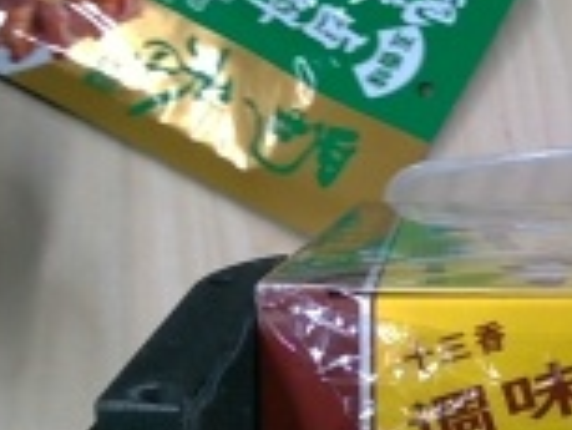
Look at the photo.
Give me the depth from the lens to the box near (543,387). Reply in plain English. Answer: Its depth is about 7.7 cm.
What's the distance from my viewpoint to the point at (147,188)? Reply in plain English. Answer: Close to 32.9 cm.
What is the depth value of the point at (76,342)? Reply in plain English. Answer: 30.1 cm from the camera.
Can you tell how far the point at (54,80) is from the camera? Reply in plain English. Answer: Maybe 34.6 cm.
